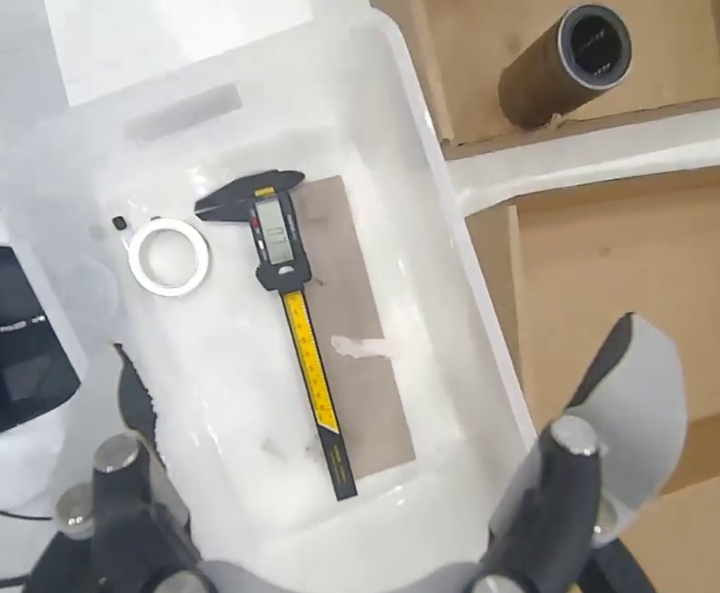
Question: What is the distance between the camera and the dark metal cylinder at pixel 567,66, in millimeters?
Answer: 244 millimeters

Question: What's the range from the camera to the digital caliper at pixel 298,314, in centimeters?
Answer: 28.6 centimeters

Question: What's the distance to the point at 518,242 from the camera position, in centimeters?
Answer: 25.1 centimeters

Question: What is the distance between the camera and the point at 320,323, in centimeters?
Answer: 29.7 centimeters

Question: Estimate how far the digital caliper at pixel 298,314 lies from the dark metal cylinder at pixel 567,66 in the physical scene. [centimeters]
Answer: 21.7 centimeters

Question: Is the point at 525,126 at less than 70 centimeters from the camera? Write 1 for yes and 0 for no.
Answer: 1

